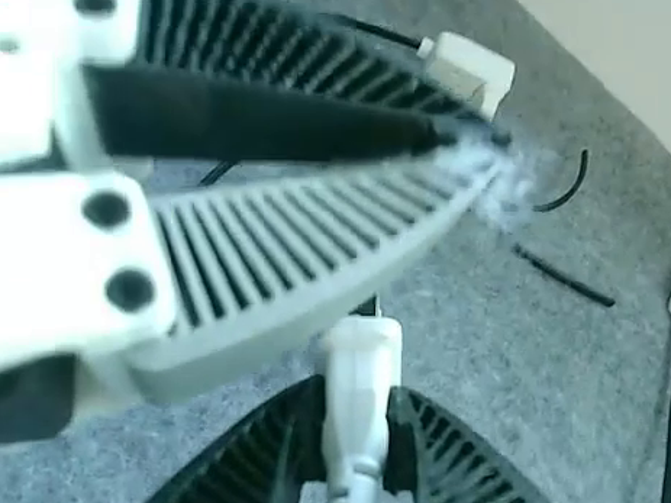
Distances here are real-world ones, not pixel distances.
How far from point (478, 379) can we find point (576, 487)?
6.9 cm

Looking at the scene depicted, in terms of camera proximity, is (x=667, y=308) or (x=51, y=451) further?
(x=667, y=308)

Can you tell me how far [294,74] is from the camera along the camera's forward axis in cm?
10.6

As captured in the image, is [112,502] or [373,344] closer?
[373,344]

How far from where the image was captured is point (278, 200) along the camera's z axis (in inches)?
3.79

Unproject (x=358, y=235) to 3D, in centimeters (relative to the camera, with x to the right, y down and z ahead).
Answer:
(0.3, -0.2, 9.5)

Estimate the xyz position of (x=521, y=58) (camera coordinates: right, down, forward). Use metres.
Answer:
(0.137, -0.142, 0.479)

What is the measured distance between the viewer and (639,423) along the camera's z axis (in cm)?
33.8

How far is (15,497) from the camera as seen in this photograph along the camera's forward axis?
0.220 m

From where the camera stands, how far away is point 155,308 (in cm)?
7.8

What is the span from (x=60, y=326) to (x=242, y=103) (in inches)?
1.80

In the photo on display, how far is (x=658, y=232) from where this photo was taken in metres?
0.438

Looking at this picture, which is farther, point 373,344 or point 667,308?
point 667,308

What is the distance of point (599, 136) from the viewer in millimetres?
468

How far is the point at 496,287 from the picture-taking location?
346 mm

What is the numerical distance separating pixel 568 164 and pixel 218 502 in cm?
39.6

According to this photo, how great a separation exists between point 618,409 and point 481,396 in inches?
3.50

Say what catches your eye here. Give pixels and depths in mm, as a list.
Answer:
- white two-prong plug [354, 376]: 116 mm
